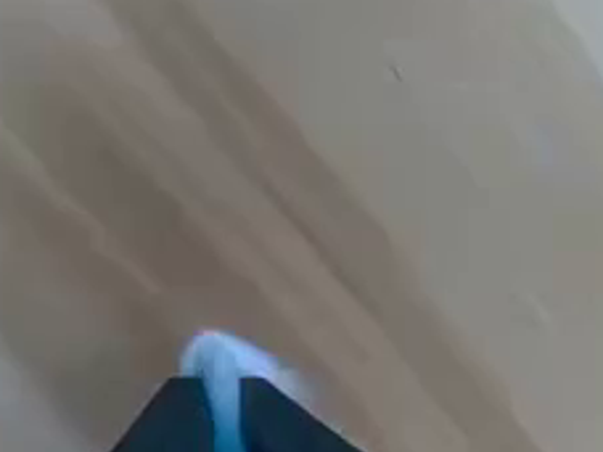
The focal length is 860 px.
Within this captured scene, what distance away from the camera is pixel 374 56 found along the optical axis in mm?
117

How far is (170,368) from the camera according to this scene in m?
0.121

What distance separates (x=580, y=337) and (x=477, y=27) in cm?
4.5

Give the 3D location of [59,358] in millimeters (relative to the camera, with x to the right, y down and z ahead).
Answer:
(-35, 19, 119)

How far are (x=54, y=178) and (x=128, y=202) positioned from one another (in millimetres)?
11

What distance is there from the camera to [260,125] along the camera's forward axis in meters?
0.117

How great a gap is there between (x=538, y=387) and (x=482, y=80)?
0.043 meters

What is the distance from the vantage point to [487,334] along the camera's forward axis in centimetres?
12.5

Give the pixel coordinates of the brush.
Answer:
(215, 360)

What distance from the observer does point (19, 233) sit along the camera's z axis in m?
0.115

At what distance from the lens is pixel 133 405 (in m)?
0.121

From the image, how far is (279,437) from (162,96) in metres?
0.050

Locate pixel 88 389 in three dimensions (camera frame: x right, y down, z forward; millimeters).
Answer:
(-31, 24, 120)

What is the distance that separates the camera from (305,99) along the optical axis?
0.117 m

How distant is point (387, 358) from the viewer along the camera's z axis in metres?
0.124
